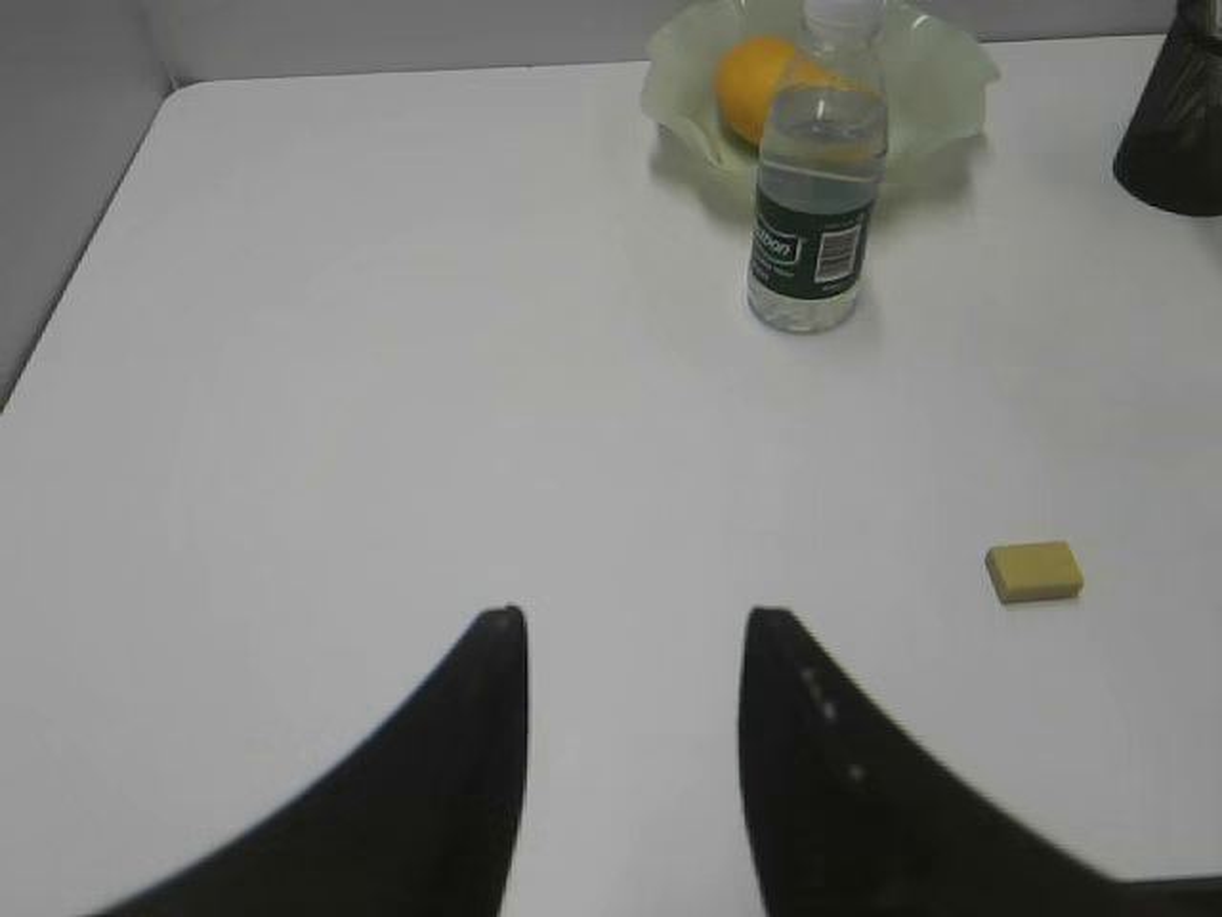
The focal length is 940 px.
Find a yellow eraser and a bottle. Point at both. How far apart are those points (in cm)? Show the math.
Yellow eraser: at (1028, 572), depth ~ 38.5 cm
Bottle: at (825, 134), depth ~ 41.9 cm
Gap in the image plane ~ 20.3 cm
Depth gap = 41.9 - 38.5 = 3.4 cm
Total distance = sqrt(gap in the image plane**2 + depth gap**2) = sqrt(20.3**2 + 3.4**2) = 20.6 cm
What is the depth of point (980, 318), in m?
0.498
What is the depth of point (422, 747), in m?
0.084
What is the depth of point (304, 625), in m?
0.391
